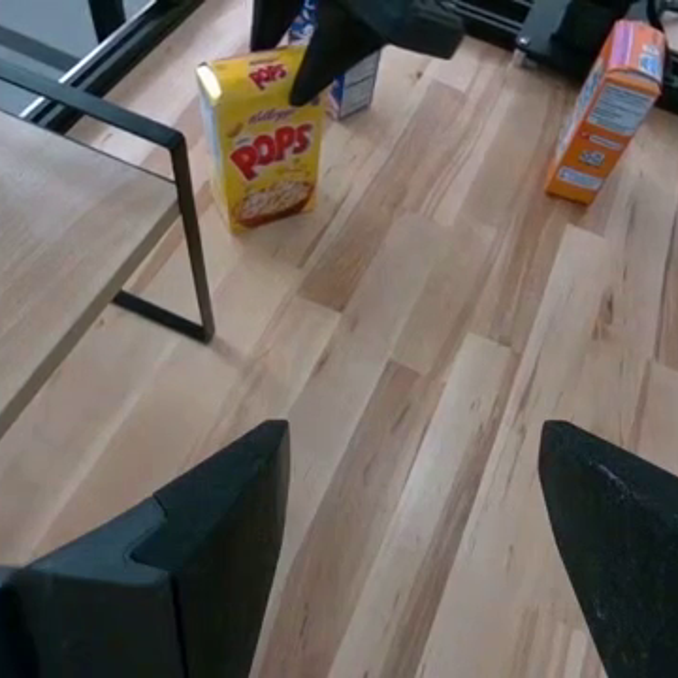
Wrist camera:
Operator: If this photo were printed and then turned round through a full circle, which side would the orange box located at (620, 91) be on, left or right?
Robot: right
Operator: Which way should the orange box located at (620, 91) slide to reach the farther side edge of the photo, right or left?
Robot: left
